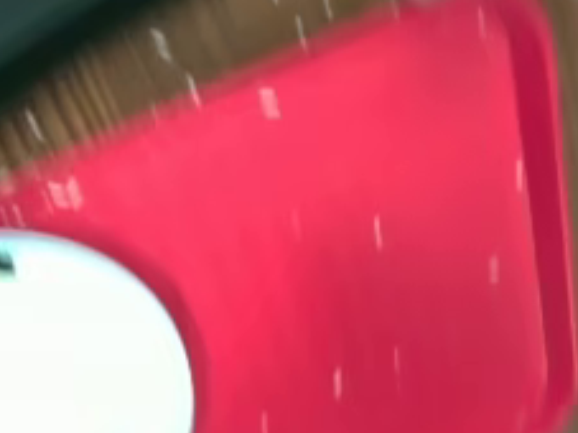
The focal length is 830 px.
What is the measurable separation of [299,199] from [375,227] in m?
0.048

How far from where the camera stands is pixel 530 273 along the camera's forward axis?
47.5cm

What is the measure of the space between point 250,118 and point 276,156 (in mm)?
23

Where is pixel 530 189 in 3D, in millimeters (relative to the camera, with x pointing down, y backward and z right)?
(-13, -451, 128)

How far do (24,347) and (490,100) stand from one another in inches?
9.90

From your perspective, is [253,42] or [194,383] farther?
[194,383]

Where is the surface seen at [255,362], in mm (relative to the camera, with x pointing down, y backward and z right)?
(73, -408, -17)

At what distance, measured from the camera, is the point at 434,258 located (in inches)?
17.27

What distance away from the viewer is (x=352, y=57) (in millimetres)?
377

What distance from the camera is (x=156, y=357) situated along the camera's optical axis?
37.5 centimetres

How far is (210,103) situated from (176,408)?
14.4 centimetres

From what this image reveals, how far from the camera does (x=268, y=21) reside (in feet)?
1.170

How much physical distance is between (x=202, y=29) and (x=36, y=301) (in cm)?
13.2

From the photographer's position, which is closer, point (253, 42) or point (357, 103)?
point (253, 42)

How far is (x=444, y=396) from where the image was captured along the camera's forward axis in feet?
1.567

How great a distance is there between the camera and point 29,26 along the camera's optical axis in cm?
31.1

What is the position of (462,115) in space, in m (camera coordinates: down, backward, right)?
(-0.048, -0.417, 0.084)

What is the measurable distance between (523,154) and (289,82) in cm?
14.4

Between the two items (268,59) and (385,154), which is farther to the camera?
(385,154)

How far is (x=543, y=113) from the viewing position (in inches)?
16.71

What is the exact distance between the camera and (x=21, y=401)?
34.6cm
